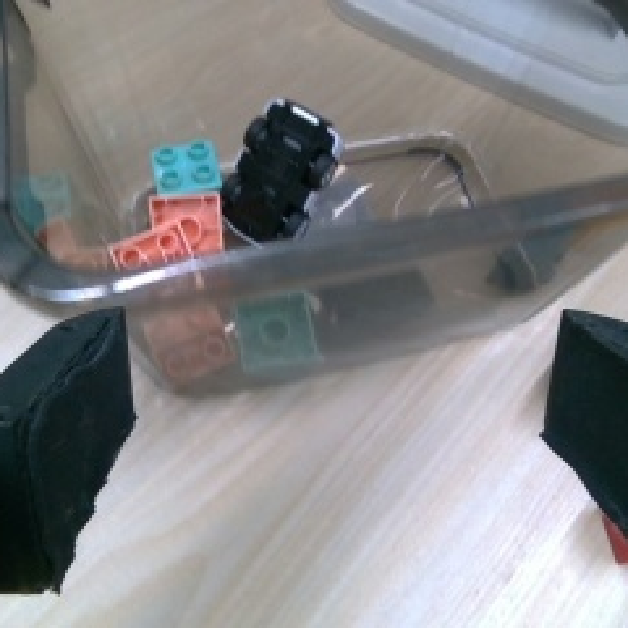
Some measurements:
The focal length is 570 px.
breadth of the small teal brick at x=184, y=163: 1.3 inches
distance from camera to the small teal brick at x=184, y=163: 11.0 inches
